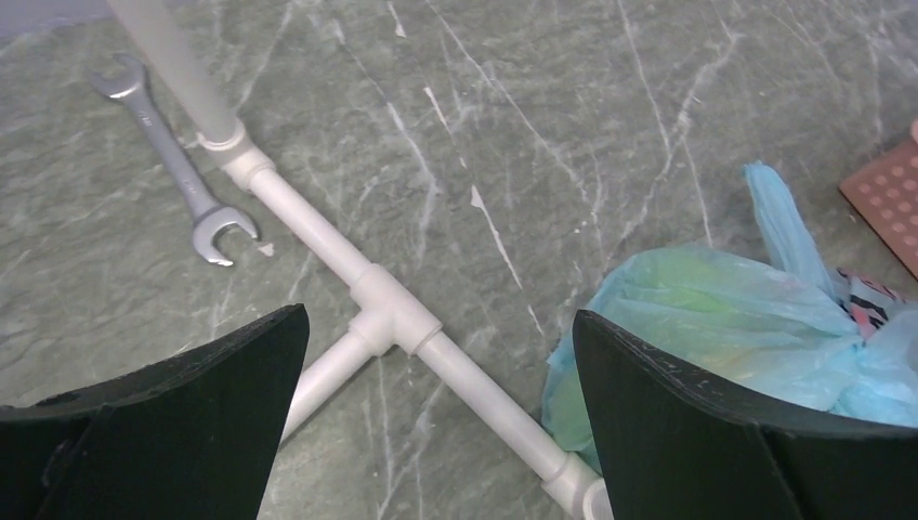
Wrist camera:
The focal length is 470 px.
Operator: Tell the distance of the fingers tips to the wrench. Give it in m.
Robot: Around 0.296 m, I'd say.
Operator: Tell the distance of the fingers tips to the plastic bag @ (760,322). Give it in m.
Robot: Around 0.244 m, I'd say.
